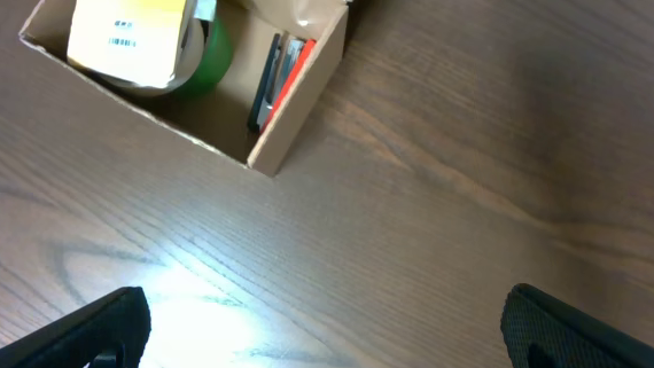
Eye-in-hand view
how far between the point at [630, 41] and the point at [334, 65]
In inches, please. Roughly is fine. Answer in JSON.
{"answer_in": 11}
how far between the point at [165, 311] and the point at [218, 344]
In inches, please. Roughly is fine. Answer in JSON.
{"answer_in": 2}
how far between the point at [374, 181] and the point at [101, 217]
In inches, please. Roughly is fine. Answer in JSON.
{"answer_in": 10}
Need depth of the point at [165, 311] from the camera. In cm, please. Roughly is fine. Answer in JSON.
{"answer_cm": 34}
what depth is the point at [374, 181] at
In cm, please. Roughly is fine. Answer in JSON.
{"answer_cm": 35}
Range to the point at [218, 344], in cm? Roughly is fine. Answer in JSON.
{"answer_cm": 34}
